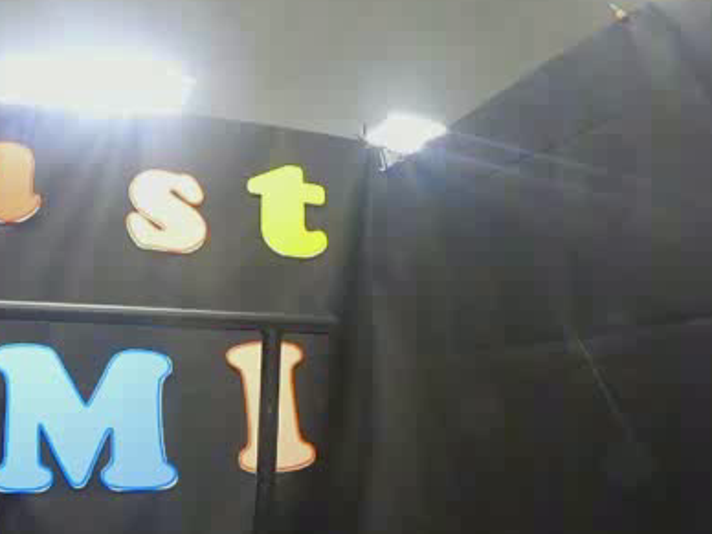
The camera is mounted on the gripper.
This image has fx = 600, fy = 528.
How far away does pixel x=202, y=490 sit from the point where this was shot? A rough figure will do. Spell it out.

Ninety-seven centimetres

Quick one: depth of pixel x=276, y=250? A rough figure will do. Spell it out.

One hundred twenty-nine centimetres

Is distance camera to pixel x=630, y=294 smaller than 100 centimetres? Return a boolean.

True

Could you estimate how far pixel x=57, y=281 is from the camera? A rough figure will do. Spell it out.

One hundred four centimetres

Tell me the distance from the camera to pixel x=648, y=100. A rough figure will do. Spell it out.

Seventy-eight centimetres

